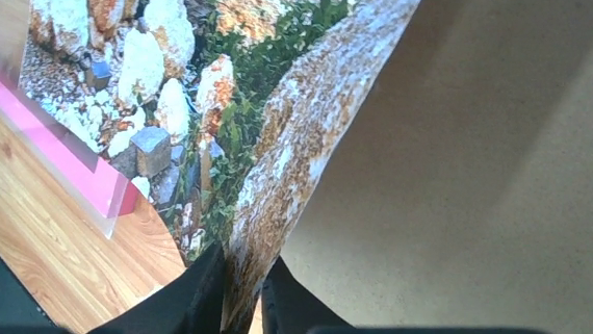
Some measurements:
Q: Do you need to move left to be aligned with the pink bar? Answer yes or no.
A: Yes
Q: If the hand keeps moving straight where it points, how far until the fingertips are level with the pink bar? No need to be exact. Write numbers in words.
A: Ninety-six millimetres
